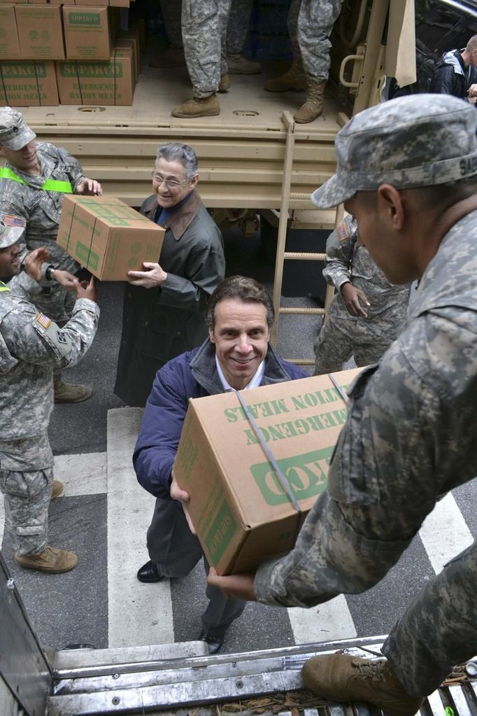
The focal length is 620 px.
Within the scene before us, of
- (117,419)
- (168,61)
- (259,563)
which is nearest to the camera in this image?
(259,563)

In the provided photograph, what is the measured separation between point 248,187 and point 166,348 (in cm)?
148

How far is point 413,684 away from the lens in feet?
5.68

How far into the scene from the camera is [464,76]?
6.12m

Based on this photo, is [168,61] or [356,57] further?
[168,61]

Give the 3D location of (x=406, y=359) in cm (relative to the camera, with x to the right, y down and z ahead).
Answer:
(29, 0, 109)

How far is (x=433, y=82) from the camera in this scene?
6.24 meters

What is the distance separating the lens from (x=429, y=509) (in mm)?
1233

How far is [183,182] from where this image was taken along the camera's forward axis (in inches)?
122

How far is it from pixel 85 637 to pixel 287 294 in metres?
2.75

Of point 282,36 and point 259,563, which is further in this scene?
point 282,36

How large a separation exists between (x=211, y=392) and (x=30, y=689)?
101 cm

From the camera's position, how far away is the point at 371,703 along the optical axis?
6.10ft

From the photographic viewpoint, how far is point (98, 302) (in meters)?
5.00

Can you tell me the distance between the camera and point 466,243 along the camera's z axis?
1.12 m

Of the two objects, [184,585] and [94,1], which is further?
[94,1]

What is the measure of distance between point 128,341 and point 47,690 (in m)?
2.00

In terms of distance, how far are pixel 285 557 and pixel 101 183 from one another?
325cm

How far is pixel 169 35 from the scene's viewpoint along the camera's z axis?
17.4 feet

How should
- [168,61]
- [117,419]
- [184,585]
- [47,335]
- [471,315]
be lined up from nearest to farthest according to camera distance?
[471,315] → [47,335] → [184,585] → [117,419] → [168,61]

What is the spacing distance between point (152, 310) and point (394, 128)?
2.33 m

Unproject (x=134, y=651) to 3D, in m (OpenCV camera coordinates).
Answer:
(-0.39, 1.10, 2.32)

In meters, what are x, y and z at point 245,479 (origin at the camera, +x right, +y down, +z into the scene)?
(0.02, 0.29, 1.49)
